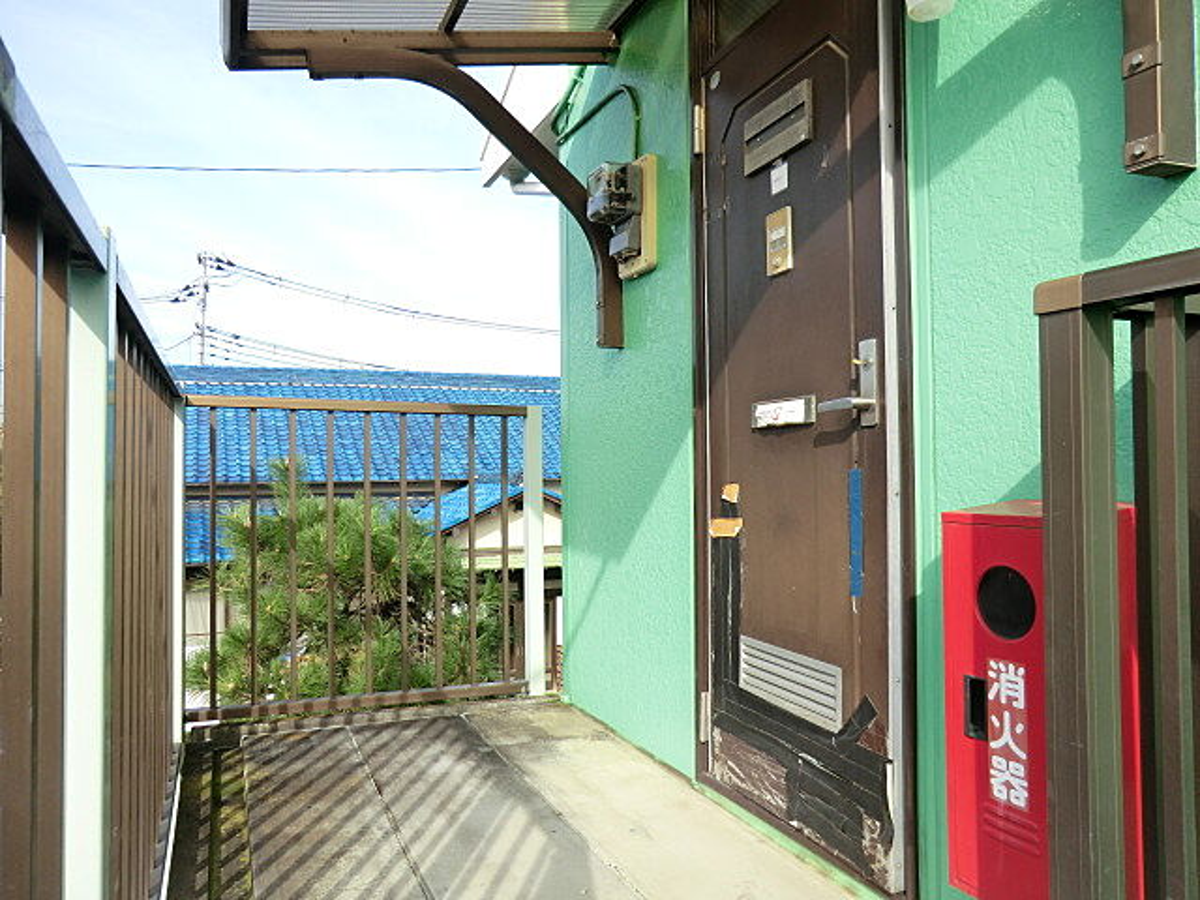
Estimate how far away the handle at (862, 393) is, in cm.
171.3
